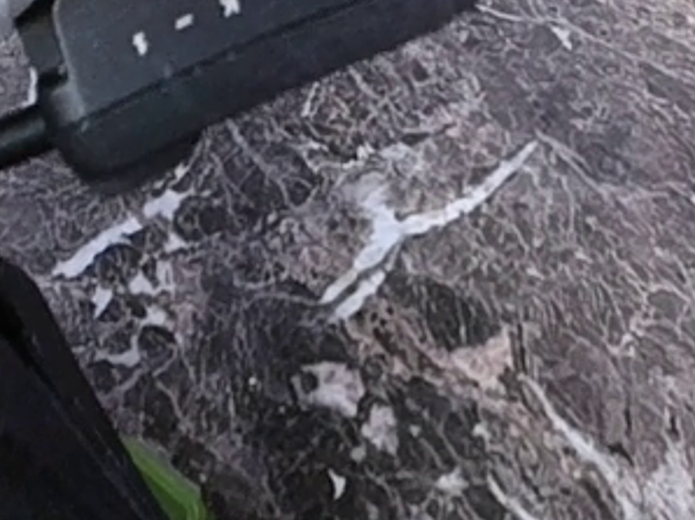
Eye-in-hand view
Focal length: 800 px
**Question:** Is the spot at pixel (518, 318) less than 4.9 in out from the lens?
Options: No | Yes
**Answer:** No

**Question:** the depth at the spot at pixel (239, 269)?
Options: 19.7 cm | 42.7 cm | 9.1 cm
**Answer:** 19.7 cm

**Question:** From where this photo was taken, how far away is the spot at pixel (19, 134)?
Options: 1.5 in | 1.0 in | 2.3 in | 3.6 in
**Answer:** 3.6 in

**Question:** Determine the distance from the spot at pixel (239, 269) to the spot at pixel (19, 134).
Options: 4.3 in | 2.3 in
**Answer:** 4.3 in

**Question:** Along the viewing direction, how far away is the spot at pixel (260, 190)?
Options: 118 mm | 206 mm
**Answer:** 206 mm

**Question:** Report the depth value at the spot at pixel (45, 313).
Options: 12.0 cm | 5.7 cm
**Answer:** 12.0 cm

